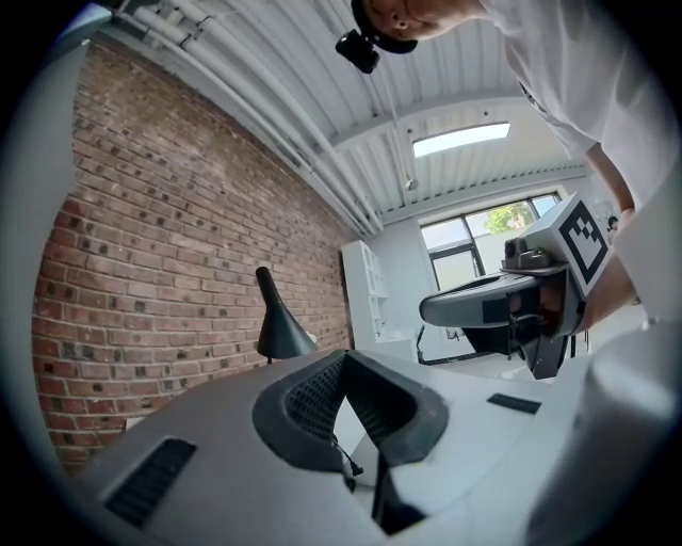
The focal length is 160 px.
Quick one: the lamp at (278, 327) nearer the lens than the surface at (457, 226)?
Yes

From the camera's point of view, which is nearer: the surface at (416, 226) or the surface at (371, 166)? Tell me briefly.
The surface at (371, 166) is closer to the camera.

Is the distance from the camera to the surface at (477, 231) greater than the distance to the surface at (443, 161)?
Yes

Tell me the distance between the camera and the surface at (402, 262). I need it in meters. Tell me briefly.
Around 2.87 meters.

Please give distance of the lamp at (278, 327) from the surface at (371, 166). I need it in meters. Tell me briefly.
Best guess: 2.48 meters.

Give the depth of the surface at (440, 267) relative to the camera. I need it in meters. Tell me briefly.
Roughly 2.90 meters from the viewpoint.

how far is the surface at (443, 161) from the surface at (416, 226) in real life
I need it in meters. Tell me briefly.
1.28 meters or so.

